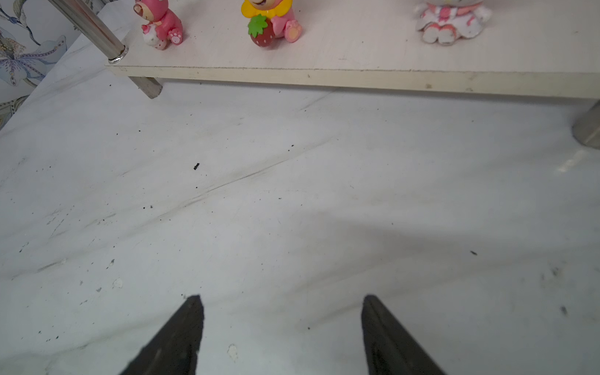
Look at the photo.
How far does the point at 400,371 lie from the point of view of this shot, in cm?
7.2

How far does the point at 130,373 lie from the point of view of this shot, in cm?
6.0

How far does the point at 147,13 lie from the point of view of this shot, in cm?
22.6

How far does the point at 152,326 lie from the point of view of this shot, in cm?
20.7

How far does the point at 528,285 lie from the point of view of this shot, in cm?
15.9

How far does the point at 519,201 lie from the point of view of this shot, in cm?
17.5

